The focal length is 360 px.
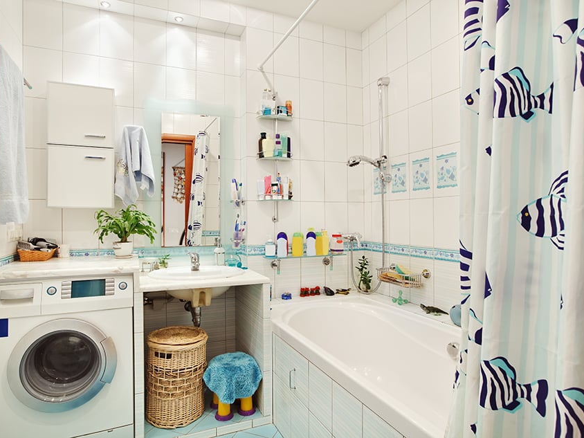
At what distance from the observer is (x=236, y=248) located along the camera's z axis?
8.75 feet

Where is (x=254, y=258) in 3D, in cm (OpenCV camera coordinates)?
(-28, 29, 262)

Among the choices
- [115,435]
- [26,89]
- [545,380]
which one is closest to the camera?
[545,380]

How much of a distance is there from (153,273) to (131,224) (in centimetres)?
37

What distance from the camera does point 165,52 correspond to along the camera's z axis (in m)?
2.59

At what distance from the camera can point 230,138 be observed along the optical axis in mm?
2772

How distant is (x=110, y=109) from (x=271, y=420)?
7.29ft

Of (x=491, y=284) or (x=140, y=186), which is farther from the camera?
(x=140, y=186)

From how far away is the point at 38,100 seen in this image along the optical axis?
2258 mm

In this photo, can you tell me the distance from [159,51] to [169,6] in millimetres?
303

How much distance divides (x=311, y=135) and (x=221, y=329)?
165 centimetres

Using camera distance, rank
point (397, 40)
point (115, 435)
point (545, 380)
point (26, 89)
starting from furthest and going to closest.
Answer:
1. point (397, 40)
2. point (26, 89)
3. point (115, 435)
4. point (545, 380)

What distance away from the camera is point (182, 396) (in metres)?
2.05

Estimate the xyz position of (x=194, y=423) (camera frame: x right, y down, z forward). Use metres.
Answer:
(-0.58, 1.20, 2.09)

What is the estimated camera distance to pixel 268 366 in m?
2.17

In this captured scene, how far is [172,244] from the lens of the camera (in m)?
2.58

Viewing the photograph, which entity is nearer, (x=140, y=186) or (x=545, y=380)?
(x=545, y=380)

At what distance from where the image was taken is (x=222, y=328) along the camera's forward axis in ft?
8.94

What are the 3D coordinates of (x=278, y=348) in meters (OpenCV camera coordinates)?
(-0.08, 0.76, 2.10)

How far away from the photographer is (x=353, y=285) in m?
2.94

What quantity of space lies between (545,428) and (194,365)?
1793 millimetres

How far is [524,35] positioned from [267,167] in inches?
80.9

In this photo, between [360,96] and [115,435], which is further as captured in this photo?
[360,96]
